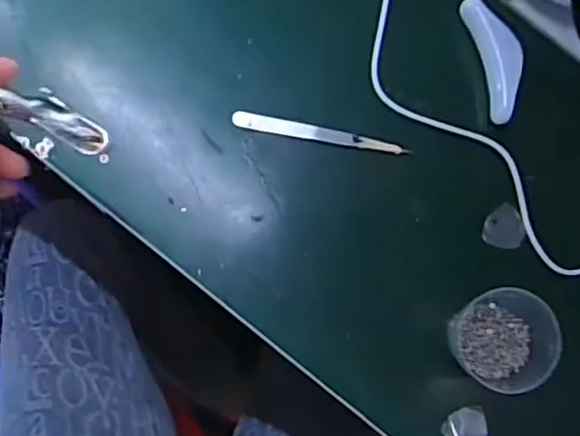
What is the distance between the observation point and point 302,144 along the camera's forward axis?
455 millimetres

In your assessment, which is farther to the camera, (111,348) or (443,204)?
(111,348)

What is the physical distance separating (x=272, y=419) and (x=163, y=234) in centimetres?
31.9

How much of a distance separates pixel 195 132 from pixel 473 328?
0.230 metres

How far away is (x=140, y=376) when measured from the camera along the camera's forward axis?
609mm

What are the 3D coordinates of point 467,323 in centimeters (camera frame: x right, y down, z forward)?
(11.9, 7.2, 43.5)

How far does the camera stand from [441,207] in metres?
0.468

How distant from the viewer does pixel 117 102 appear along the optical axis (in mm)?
444

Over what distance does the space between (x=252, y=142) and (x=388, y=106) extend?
0.334 feet

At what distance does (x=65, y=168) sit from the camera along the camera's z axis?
1.401 feet

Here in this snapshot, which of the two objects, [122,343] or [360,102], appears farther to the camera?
[122,343]

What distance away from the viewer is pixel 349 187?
0.460 metres

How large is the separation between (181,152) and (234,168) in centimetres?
3.8

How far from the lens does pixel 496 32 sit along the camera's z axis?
1.513 ft

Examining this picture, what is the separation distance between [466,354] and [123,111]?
28.6 cm

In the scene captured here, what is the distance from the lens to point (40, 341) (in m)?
0.580

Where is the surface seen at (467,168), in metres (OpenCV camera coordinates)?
(0.125, -0.035, 0.467)

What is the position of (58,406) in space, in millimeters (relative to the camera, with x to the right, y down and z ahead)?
(-209, 169, 548)

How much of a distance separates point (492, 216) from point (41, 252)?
43.9 centimetres

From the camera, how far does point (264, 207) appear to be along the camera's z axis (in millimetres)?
450

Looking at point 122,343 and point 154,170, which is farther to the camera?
point 122,343
